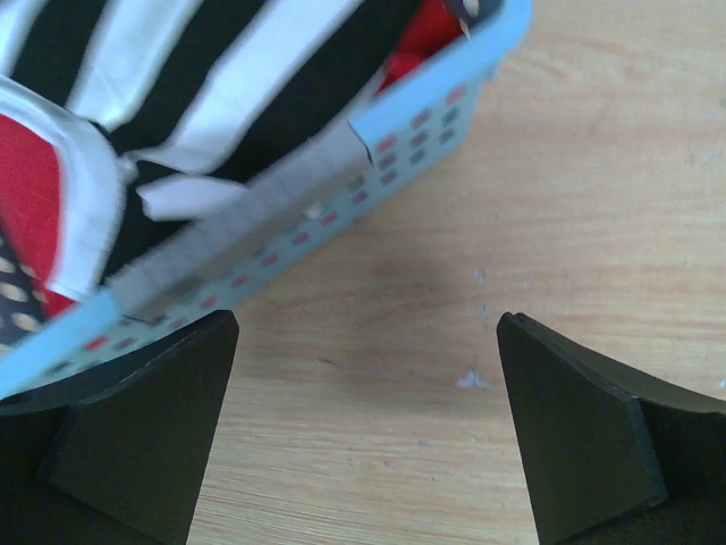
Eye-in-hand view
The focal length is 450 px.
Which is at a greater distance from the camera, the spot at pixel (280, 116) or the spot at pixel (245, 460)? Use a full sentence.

Between the spot at pixel (280, 116) and the spot at pixel (245, 460), the object deeper in the scene is the spot at pixel (245, 460).

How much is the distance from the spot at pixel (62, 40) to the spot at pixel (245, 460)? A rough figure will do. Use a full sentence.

The distance from the spot at pixel (62, 40) to the spot at pixel (245, 460) is 17 centimeters.

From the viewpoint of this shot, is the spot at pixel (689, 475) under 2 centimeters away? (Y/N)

N

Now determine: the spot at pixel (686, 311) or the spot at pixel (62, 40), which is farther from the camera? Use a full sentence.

Seen from the camera, of the spot at pixel (686, 311) and the spot at pixel (62, 40) the further one is the spot at pixel (686, 311).

